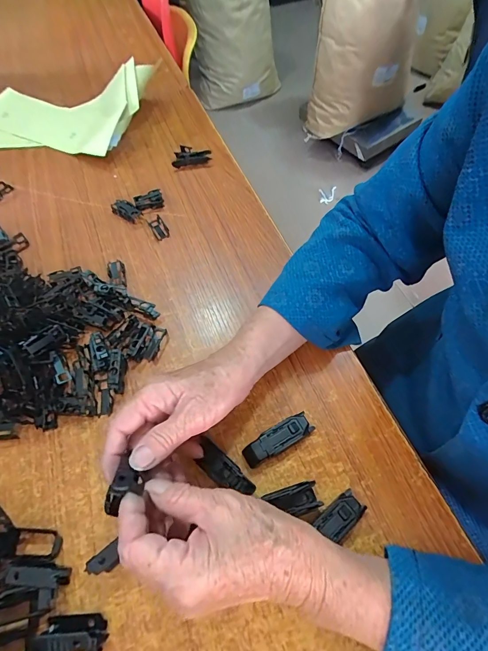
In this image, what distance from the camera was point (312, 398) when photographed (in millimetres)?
346

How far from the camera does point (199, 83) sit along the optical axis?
1398mm

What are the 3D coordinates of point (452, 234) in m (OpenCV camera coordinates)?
(0.151, -0.066, 0.252)

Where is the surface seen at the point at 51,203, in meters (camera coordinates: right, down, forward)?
(-0.285, -0.181, 0.517)

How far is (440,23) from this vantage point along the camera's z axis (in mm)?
1330

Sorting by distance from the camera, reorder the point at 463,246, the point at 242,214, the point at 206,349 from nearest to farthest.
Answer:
the point at 463,246 → the point at 206,349 → the point at 242,214

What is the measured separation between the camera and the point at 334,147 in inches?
52.13

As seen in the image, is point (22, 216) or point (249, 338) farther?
point (22, 216)

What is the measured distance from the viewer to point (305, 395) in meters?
0.350

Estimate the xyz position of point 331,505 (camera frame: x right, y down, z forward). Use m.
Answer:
(0.072, 0.149, 0.288)

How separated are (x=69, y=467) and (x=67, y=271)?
0.238 metres

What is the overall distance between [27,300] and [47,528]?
0.247 m

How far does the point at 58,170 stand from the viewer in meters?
0.561

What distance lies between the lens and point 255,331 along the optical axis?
310 millimetres

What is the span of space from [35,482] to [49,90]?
805mm

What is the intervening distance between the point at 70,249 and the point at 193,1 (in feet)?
3.957

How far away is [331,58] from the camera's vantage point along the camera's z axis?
3.490ft

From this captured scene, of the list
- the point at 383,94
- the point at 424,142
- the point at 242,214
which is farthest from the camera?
the point at 383,94

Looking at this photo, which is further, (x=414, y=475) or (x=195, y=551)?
(x=414, y=475)

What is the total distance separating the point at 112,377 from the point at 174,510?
0.160m

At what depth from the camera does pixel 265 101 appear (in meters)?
1.561

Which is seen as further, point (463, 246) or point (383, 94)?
point (383, 94)

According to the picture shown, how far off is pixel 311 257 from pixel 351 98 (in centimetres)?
101.8
